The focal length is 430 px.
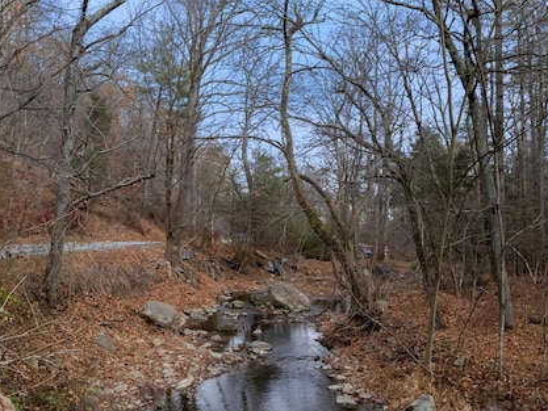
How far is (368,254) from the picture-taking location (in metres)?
24.9

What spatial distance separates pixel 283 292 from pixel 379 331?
5.36m

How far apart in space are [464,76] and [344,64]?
3.02m

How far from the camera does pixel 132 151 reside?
1710cm

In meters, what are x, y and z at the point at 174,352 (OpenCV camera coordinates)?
(-2.07, 3.05, 8.67)

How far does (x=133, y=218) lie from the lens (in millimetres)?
21686

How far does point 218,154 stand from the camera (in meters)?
21.0

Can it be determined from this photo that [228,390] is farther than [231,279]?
No

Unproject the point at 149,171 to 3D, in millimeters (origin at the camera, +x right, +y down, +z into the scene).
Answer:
(-2709, -730, 9233)

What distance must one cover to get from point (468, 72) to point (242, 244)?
49.5 feet

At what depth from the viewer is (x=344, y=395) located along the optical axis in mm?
7189

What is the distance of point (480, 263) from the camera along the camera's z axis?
13.2m

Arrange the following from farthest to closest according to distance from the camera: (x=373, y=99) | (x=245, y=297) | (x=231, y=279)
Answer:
(x=231, y=279), (x=245, y=297), (x=373, y=99)

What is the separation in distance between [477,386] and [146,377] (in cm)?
542

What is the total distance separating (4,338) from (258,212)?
62.2 ft

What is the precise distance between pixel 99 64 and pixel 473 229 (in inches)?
540

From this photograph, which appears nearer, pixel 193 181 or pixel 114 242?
pixel 114 242

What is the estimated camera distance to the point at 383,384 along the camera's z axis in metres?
7.44

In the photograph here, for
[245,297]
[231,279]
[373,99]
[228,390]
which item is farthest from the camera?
[231,279]

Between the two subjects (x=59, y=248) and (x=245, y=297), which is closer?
(x=59, y=248)

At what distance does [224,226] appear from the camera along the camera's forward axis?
81.6 ft

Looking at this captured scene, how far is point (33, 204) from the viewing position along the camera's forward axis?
916 cm

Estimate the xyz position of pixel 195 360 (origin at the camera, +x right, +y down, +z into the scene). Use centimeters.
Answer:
(-160, 312, 847)
